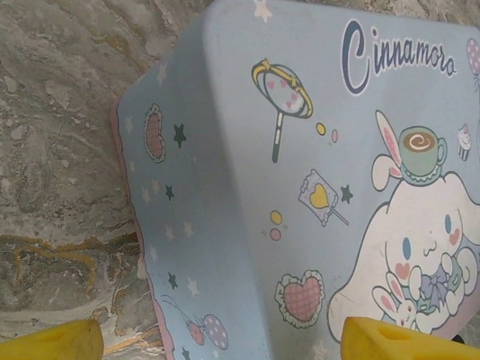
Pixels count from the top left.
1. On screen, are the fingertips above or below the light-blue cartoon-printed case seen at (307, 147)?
Below
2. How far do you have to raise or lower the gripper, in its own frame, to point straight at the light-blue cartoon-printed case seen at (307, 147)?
Up 4.4 centimetres
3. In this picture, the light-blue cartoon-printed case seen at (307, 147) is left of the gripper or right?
Right
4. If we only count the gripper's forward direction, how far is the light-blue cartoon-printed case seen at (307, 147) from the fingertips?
2.6 centimetres
